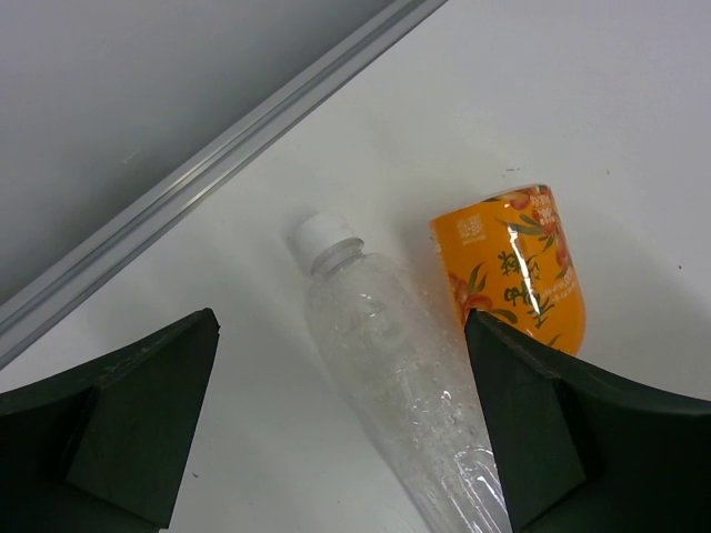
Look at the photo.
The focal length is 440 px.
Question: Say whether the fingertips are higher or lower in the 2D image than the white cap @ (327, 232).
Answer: lower

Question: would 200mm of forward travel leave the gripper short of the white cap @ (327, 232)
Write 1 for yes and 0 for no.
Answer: 0

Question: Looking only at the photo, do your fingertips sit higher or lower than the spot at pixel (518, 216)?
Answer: lower

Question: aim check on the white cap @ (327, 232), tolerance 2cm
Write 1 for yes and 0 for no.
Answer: 0

